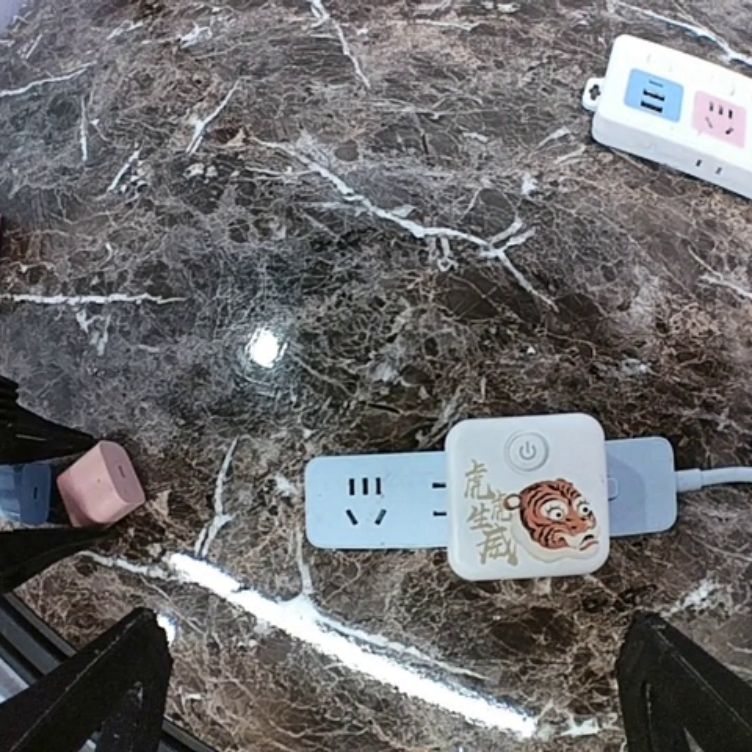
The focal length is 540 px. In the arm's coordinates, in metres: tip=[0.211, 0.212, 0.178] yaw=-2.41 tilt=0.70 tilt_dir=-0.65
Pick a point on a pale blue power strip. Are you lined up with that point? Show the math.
Pale blue power strip: pixel (365, 500)
Where the gripper would land if lowered vertically: (451, 560)
Error right in the picture ≈ -0.037 m
Error up in the picture ≈ 0.031 m
Picture right, in the arm's axes = (cos(yaw), sin(yaw)) = (cos(-2.41), sin(-2.41)) = (-0.744, -0.668)
Picture up, in the arm's axes = (-sin(yaw), cos(yaw)) = (0.668, -0.744)
Move = error right × picture right + error up × picture up = -0.037 × (-0.744, -0.668) + 0.031 × (0.668, -0.744) = (0.048, 0.002) m
Goal = tip + move = (0.211, 0.212) + (0.048, 0.002) = (0.259, 0.214) m
Length of the move = √(0.048² + 0.002²) = 0.048 m
Lined up (within 0.02 m)? 0.048 ≥ 0.02, so no
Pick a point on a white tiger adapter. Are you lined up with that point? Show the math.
White tiger adapter: pixel (525, 477)
Where the gripper would land if lowered vertically: (451, 560)
Error right in the picture ≈ 0.032 m
Error up in the picture ≈ 0.037 m
Picture right, in the arm's axes = (cos(yaw), sin(yaw)) = (cos(-2.41), sin(-2.41)) = (-0.744, -0.668)
Picture up, in the arm's axes = (-sin(yaw), cos(yaw)) = (0.668, -0.744)
Move = error right × picture right + error up × picture up = 0.032 × (-0.744, -0.668) + 0.037 × (0.668, -0.744) = (0.001, -0.049) m
Goal = tip + move = (0.211, 0.212) + (0.001, -0.049) = (0.212, 0.163) m
Length of the move = √(0.001² + (-0.049)²) = 0.049 m
Lined up (within 0.02 m)? 0.049 ≥ 0.02, so no
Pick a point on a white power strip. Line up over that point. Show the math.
White power strip: pixel (671, 108)
Where the gripper would land if lowered vertically: (451, 560)
Error right in the picture ≈ 0.142 m
Error up in the picture ≈ 0.238 m
Picture right, in the arm's axes = (cos(yaw), sin(yaw)) = (cos(-2.41), sin(-2.41)) = (-0.744, -0.668)
Picture up, in the arm's axes = (-sin(yaw), cos(yaw)) = (0.668, -0.744)
Move = error right × picture right + error up × picture up = 0.142 × (-0.744, -0.668) + 0.238 × (0.668, -0.744) = (0.053, -0.272) m
Goal = tip + move = (0.211, 0.212) + (0.053, -0.272) = (0.264, -0.060) m
Length of the move = √(0.053² + (-0.272)²) = 0.277 m
Lined up already (within 0.02 m)? 0.277 ≥ 0.02, so no
